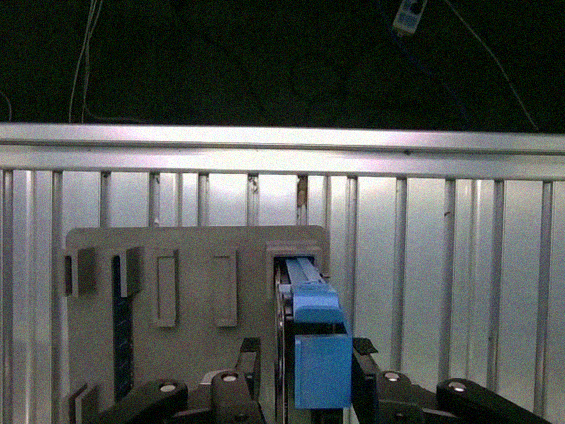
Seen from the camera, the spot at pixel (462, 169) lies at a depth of 28.0 cm.
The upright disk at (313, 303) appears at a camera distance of 12.9 cm.
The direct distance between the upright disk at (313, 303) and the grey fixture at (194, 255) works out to 16.4 cm.
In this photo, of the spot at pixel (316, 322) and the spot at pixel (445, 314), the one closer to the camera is the spot at pixel (316, 322).
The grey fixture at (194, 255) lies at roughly 27.3 cm from the camera.
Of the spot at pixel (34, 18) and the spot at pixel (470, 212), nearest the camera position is the spot at pixel (470, 212).
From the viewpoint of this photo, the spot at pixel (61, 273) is 25.3 cm away.
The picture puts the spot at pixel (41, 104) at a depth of 109.9 cm.
